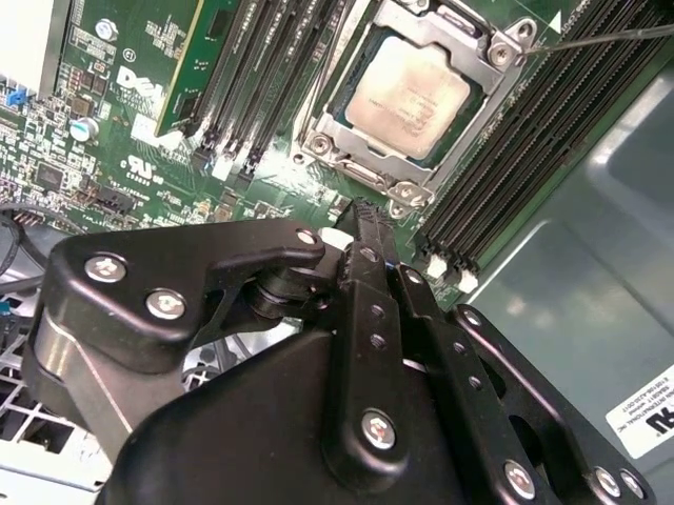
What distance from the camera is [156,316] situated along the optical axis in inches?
2.59

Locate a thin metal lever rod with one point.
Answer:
[607,37]

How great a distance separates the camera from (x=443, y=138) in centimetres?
19.0

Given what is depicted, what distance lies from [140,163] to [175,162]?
0.017 meters

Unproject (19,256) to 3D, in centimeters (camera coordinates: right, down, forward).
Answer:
(-16.8, 0.3, 22.0)

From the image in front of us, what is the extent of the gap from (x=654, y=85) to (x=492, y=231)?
0.093 meters

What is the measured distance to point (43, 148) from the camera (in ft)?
0.633

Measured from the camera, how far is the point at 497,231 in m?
0.216

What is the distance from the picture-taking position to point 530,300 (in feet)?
0.643

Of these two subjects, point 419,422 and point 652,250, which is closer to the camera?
point 419,422

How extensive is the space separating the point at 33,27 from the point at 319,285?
155mm

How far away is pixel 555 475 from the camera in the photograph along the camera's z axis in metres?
0.085

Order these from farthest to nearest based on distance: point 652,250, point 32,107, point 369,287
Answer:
point 32,107 > point 652,250 > point 369,287

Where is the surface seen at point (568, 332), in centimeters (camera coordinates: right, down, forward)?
(9.5, 3.4, 16.9)

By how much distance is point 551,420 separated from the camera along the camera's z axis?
0.093 m

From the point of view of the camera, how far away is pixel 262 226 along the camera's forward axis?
0.109m

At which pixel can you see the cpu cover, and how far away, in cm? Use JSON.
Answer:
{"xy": [362, 169], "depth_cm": 19.5}

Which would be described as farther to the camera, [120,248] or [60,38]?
[60,38]

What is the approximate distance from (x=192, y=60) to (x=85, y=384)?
124mm
